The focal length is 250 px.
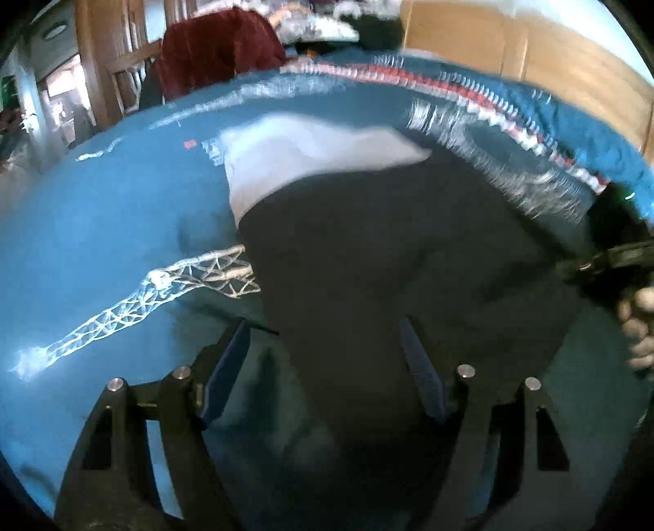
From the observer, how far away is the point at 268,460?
9.2 cm

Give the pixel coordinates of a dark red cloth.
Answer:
[217,49]

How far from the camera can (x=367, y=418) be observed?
4.02 inches

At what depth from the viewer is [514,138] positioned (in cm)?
33.2

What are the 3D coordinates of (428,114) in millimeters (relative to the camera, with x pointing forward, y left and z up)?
(361, -180, 255)

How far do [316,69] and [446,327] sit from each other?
1.012 meters

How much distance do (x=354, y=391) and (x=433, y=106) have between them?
1.659 ft

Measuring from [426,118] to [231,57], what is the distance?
108.0 cm

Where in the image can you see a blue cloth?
[101,228]

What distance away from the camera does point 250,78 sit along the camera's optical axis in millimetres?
773

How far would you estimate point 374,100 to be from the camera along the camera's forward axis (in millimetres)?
419

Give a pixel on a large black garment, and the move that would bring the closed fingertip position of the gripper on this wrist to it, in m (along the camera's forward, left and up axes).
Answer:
(392, 262), offset (0.034, -0.045, 0.034)

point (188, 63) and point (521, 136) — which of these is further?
point (188, 63)

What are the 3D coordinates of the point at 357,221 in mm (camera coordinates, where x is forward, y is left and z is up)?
(191, -24, 29)

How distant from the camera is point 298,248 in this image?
0.175 meters

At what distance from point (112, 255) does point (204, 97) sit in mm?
698

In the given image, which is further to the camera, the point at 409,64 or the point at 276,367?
the point at 409,64

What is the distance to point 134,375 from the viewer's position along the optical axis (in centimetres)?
11.5

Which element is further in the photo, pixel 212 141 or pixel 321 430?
pixel 212 141

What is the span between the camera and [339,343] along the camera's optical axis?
13.0 centimetres
